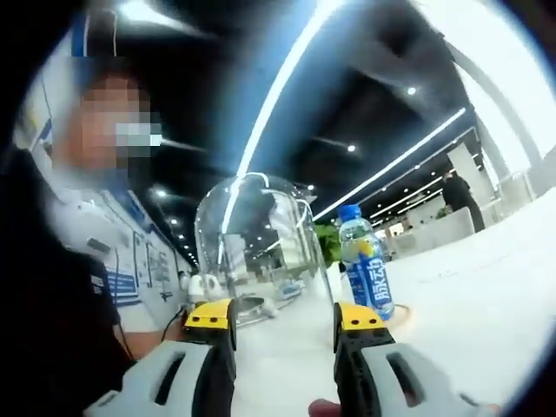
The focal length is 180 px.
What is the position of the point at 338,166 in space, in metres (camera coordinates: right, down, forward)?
(1.105, -0.981, 3.639)

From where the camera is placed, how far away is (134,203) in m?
2.43

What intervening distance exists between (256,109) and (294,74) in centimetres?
69.2

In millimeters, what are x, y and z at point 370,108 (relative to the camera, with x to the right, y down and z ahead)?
(1364, -1688, 2369)

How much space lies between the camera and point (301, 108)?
91.47 inches

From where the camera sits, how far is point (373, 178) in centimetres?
410.1

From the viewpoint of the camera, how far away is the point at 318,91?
6.843 feet

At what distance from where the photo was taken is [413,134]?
287.1 centimetres

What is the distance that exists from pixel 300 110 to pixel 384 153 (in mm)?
2178

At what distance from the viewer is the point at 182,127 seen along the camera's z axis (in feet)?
6.77

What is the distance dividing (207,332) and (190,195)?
399.7 cm

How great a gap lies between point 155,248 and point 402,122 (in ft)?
19.22

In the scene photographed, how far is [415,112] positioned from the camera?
2.37 m

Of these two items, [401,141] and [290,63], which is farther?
[401,141]

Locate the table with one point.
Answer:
[486, 287]

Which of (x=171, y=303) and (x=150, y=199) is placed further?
(x=171, y=303)

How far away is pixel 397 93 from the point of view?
2.06 metres
